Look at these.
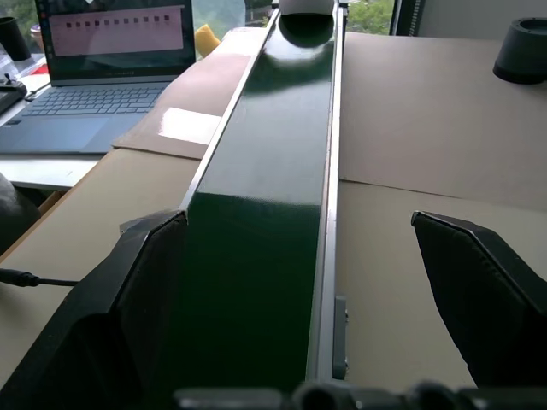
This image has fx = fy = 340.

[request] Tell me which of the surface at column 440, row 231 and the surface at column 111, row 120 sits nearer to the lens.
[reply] The surface at column 440, row 231 is nearer the lens.
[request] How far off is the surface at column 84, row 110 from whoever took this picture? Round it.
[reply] It's roughly 0.55 m from the lens.
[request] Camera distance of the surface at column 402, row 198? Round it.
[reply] 0.28 m, roughly.
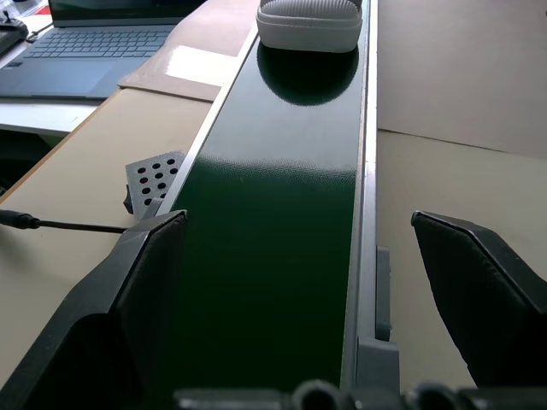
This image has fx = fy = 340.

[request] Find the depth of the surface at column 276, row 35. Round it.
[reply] Estimated at 0.24 m.
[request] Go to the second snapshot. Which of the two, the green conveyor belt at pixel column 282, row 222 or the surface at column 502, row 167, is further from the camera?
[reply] Looks like the surface at column 502, row 167.
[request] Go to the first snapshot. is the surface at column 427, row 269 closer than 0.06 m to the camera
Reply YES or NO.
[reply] NO
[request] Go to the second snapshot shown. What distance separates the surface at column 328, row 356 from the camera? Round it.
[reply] Around 0.11 m.
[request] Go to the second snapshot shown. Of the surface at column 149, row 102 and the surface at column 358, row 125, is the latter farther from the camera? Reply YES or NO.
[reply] NO
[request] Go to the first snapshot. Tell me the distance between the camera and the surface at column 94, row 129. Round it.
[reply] It's about 0.51 m away.
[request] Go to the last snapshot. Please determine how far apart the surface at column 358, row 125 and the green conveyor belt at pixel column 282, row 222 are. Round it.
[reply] Roughly 0.08 m.
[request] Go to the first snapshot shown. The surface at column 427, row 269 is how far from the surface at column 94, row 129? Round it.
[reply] That's roughly 0.53 m.
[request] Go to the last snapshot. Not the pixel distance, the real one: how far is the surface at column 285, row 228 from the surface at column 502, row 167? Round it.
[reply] Estimated: 0.19 m.
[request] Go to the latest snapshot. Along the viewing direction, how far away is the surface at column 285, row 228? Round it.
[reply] I'd say 0.15 m.
